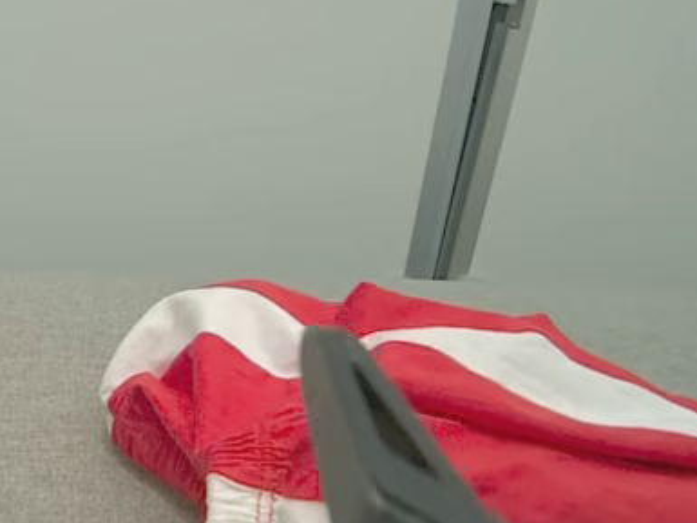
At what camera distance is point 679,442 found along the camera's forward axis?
310mm

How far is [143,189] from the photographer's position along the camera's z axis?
2.549 feet

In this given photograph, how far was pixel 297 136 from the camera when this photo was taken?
792 mm

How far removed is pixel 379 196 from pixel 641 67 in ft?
0.815

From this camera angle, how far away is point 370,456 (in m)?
0.084

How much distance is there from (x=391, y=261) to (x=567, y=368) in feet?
1.722

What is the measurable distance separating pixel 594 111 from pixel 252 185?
1.016 feet

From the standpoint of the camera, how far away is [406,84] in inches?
31.35

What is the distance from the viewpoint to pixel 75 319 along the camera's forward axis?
425 millimetres

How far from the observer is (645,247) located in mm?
927

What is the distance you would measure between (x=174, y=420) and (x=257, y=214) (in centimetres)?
53.5

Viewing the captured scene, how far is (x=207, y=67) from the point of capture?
0.748 m

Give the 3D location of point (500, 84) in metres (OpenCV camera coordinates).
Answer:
(0.128, -0.155, 0.829)

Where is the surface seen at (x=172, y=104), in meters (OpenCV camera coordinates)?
(-0.148, -0.136, 0.752)

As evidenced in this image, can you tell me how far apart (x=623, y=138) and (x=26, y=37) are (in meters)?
0.537

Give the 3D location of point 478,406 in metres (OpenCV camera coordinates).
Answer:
(0.039, 0.044, 0.286)

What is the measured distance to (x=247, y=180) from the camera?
2.611 ft
